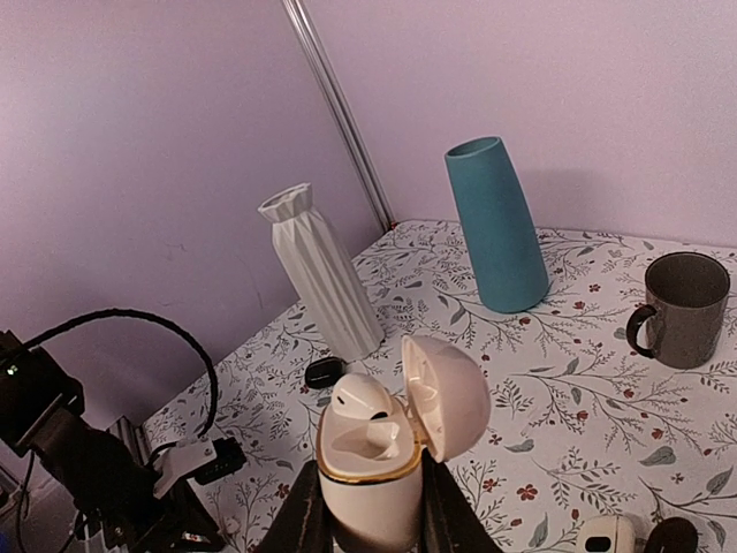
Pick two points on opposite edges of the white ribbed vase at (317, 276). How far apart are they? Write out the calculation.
Real size ≈ 7.5 cm
Edge pixels: (296, 288), (349, 260)
Size in pixels = √((349 − 296)² + (288 − 260)²) = 60 px
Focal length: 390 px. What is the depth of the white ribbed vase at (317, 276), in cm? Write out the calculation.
Depth = focal length × real size / size in pixels = 390 × 7.5 / 60 = 48.8 cm
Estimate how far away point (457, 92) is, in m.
0.610
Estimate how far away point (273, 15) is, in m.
0.703
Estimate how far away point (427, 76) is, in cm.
63.1
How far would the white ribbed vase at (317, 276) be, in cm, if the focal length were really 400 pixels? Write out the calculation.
Depth = focal length × real size / size in pixels = 400 × 7.5 / 60 = 50.0 cm
